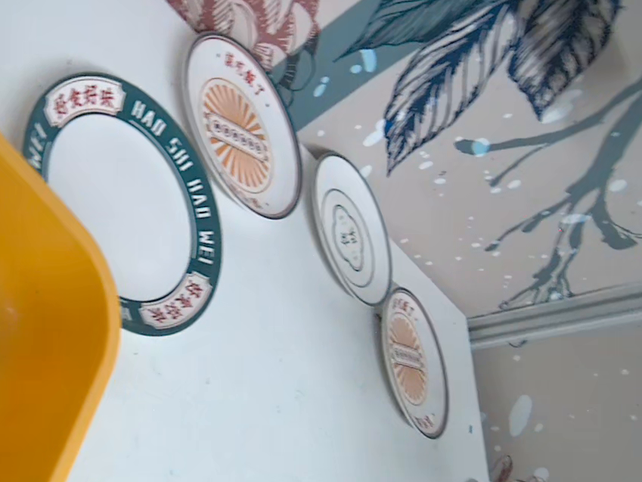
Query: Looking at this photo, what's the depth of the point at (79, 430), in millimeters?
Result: Approximately 191 millimeters.
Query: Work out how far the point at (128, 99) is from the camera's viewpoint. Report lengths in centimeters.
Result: Around 36.7 centimeters.
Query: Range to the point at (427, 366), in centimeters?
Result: Depth: 76.0 centimeters.
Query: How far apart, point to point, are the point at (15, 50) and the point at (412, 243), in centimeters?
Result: I'd say 64.9 centimeters.
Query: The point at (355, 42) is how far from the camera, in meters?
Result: Close to 0.571 meters.
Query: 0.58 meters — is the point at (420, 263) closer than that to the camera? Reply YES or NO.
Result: NO
